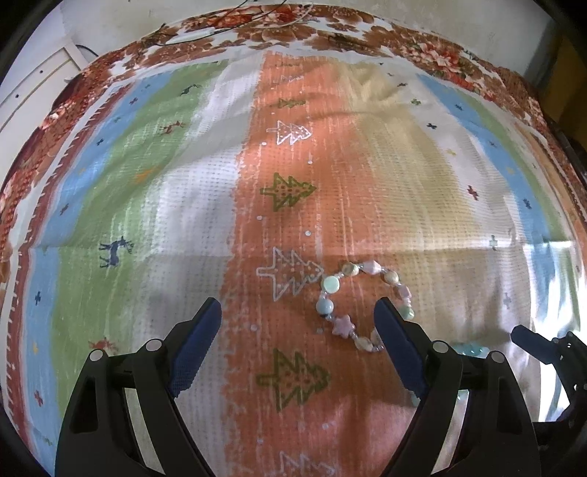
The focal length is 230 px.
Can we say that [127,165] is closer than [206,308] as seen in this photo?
No

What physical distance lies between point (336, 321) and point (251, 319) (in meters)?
0.051

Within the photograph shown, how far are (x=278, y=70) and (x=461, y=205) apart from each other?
30.7cm

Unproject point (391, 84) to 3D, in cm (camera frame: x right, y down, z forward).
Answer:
(15.4, -26.0, 28.0)

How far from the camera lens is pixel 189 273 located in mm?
138

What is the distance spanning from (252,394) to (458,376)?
0.107 meters

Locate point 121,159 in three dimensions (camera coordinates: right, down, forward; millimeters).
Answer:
(-201, -95, 186)

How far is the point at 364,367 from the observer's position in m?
0.118

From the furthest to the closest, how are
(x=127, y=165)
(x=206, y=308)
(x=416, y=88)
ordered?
(x=416, y=88)
(x=127, y=165)
(x=206, y=308)

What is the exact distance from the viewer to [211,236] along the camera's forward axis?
0.497ft

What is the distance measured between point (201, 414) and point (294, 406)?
0.057m

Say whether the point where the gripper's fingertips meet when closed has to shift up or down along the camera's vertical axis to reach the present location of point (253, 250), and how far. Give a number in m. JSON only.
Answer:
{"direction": "up", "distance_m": 0.029}

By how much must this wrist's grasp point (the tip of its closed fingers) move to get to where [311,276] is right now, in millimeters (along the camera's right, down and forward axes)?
(9, -13, 13)

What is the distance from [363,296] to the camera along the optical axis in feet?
0.450

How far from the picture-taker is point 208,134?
20.1 centimetres

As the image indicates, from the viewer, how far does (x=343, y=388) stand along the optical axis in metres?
0.112

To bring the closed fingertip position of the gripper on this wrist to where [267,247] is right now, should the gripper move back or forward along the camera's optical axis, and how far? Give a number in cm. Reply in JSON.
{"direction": "forward", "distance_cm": 2.0}

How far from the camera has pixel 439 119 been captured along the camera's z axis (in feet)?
0.791

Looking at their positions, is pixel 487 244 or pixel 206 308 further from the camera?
pixel 487 244

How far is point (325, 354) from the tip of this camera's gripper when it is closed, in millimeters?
37

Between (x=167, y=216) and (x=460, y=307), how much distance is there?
236mm

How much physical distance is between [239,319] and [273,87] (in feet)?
0.910

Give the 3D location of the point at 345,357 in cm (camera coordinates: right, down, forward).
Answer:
(2.9, 6.9, 12.1)

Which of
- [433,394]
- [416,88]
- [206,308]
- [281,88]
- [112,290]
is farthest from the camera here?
[416,88]

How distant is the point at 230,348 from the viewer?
11.9 centimetres

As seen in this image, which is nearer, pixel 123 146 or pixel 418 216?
pixel 418 216

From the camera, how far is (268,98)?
0.764ft
